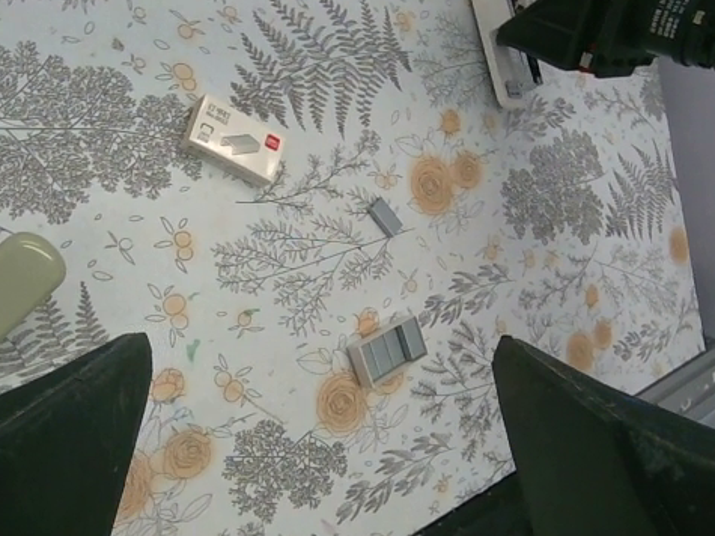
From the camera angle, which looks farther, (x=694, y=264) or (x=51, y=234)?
(x=694, y=264)

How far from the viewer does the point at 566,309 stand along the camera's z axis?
530mm

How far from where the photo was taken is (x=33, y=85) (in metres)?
0.285

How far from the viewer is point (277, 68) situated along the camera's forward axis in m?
0.370

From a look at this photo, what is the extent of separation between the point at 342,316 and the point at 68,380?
0.282 meters

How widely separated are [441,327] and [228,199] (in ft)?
0.612

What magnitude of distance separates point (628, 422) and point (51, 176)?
0.284m

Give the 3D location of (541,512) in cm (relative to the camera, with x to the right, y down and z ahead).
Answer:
(3.7, 4.9, 11.9)

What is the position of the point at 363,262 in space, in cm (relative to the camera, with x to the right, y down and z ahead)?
(0.4, -0.3, 39.9)

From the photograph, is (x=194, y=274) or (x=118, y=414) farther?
(x=194, y=274)

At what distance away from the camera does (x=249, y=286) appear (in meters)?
0.347

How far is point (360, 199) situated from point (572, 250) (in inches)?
9.41

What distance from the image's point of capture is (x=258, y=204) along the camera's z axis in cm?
35.5

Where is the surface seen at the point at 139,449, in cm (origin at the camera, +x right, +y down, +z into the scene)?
(-11.5, 9.5, 30.2)

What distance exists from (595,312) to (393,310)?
9.54 inches

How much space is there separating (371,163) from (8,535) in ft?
1.150

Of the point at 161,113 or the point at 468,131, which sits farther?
the point at 468,131

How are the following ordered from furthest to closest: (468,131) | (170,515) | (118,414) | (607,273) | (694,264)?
(694,264) → (607,273) → (468,131) → (170,515) → (118,414)

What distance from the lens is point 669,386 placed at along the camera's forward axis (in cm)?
62.6

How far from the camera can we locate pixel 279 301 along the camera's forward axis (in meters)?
0.358

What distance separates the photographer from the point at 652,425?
90 millimetres

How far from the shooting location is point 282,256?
362 mm

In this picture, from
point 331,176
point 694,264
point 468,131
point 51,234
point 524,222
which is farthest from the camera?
point 694,264
